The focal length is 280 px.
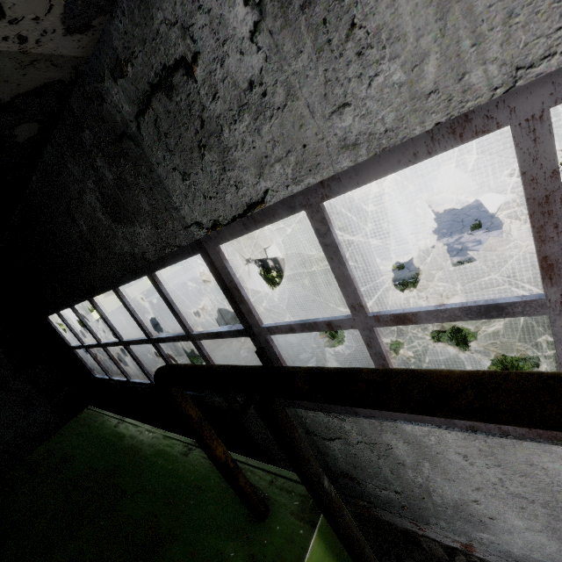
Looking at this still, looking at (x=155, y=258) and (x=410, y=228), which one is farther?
(x=410, y=228)

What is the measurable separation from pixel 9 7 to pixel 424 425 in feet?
14.8

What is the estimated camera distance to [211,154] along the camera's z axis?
7.73ft

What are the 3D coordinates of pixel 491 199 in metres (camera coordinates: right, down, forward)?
(10.69, -4.13, 14.28)

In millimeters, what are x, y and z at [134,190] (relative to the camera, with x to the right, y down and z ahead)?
(-1614, -993, 3102)

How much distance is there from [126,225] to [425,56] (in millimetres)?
3436

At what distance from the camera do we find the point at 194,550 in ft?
7.46

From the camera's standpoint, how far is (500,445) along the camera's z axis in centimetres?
238

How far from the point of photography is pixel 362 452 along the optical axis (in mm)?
3467

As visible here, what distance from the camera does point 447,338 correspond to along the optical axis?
7.34m

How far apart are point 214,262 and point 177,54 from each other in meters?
1.78

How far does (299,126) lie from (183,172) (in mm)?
1256

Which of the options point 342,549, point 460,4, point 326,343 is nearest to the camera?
point 460,4

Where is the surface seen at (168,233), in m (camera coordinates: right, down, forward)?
(-1.28, -0.54, 3.19)

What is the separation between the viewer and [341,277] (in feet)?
7.80

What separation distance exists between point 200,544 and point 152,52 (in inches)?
154

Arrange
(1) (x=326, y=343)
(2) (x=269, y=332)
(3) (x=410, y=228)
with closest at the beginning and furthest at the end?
1. (2) (x=269, y=332)
2. (1) (x=326, y=343)
3. (3) (x=410, y=228)

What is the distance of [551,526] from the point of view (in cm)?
255

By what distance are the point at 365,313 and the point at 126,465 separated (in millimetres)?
3656

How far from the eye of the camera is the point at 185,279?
13.4 meters

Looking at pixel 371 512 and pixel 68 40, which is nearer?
pixel 68 40

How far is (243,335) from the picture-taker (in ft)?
11.6
